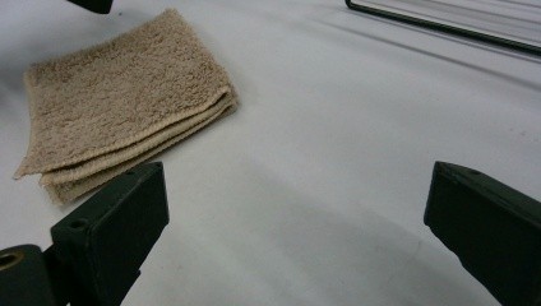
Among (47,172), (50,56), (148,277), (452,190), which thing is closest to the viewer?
(452,190)

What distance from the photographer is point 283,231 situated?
0.131 metres

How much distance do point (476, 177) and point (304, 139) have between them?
0.092m

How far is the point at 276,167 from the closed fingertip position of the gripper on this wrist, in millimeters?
39

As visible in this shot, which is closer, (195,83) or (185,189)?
(185,189)

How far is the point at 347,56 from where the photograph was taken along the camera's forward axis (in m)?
0.191

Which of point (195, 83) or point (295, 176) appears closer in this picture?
point (295, 176)

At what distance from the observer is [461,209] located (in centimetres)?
7.6

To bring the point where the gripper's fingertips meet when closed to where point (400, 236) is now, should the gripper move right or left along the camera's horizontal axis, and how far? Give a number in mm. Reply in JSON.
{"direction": "right", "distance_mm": 48}

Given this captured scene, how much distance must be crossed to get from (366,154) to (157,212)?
10.7 cm

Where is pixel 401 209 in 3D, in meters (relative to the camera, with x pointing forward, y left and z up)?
(0.127, -0.060, -0.026)

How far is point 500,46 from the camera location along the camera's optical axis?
17.2 cm

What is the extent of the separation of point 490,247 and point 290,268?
0.075 meters

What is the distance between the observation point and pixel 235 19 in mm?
241

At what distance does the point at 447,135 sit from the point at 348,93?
5.9cm

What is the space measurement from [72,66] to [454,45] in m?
0.278

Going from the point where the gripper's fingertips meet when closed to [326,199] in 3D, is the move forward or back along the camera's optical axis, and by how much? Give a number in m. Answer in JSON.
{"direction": "forward", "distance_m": 0.024}

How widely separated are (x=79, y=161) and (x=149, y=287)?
0.082 metres

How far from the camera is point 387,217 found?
4.99 inches

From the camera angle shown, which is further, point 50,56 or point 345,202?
point 50,56

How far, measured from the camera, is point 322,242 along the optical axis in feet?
0.411

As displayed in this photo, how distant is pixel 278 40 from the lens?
0.214 metres

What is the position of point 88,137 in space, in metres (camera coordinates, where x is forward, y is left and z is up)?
(0.167, 0.110, 0.009)

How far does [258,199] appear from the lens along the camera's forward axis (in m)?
0.143

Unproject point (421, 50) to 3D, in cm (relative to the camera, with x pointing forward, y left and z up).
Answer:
(18.2, -10.0, 6.8)

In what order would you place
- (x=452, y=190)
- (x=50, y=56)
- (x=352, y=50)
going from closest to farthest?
(x=452, y=190) < (x=352, y=50) < (x=50, y=56)

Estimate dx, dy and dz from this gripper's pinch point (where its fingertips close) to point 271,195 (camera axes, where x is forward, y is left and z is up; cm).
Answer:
(3.0, 0.8, -1.6)
